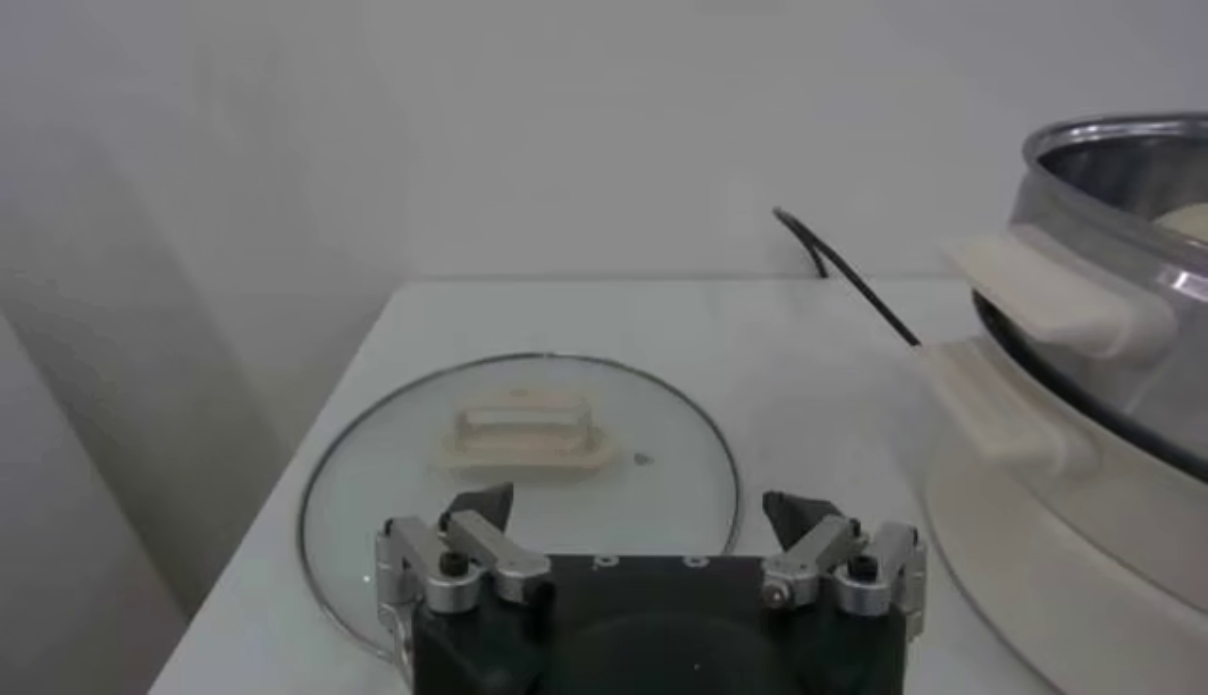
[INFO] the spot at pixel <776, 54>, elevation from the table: 0.215m
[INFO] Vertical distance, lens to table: 0.304m
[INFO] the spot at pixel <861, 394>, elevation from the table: 0.000m
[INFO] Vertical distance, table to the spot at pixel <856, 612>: 0.194m
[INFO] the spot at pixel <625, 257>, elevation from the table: 0.022m
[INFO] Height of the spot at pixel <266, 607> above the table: 0.000m
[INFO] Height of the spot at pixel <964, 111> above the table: 0.170m
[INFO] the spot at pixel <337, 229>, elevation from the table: 0.054m
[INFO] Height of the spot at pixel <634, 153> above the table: 0.128m
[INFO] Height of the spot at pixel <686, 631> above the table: 0.199m
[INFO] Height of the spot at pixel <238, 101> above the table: 0.174m
